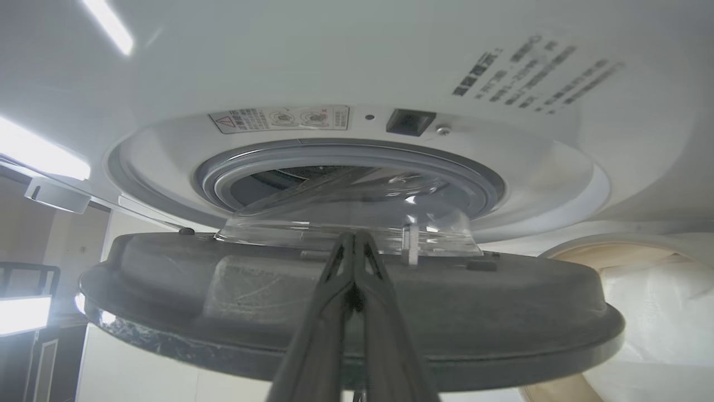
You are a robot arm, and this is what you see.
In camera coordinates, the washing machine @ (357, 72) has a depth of 10 cm.
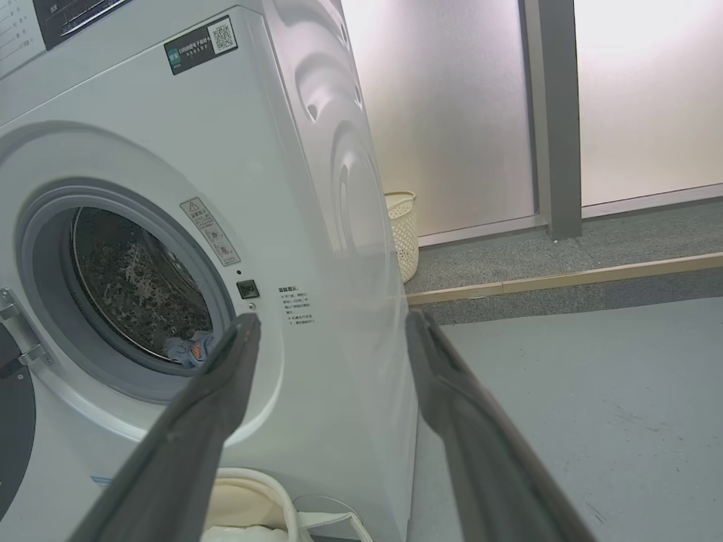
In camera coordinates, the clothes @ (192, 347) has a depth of 58 cm.
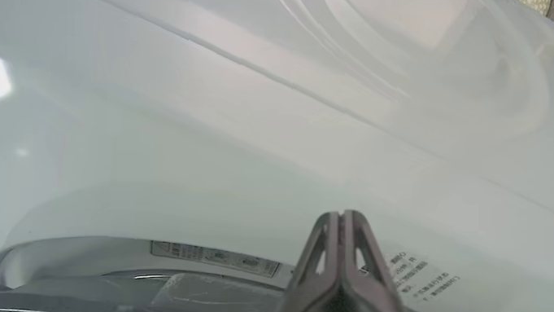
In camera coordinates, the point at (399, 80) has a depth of 24 cm.
